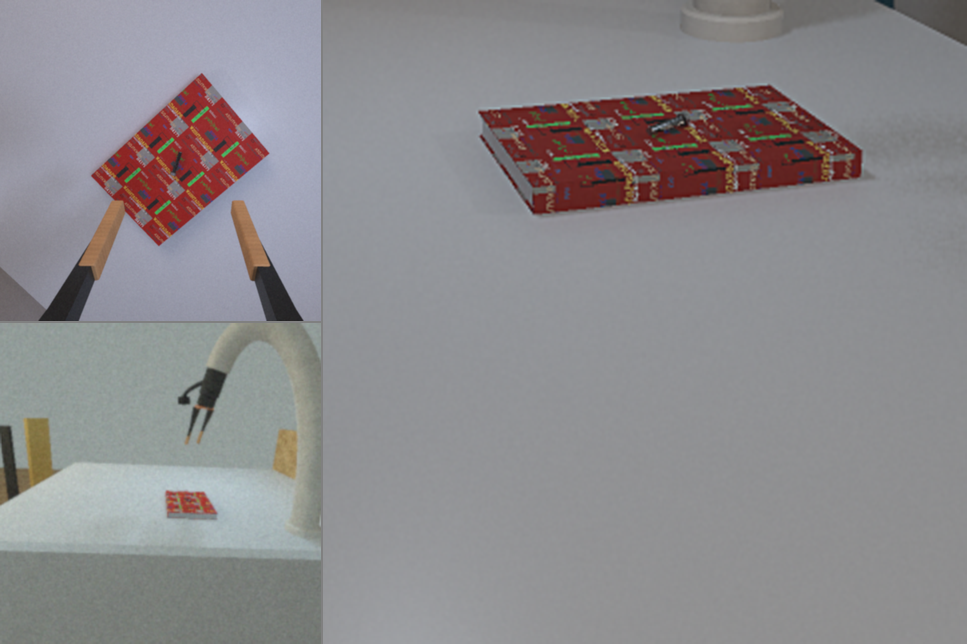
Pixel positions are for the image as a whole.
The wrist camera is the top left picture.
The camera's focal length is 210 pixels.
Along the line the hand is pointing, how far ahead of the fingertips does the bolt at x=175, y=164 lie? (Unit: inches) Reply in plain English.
The along-axis distance from the fingertips to the bolt at x=175, y=164 works out to 6.8 inches.
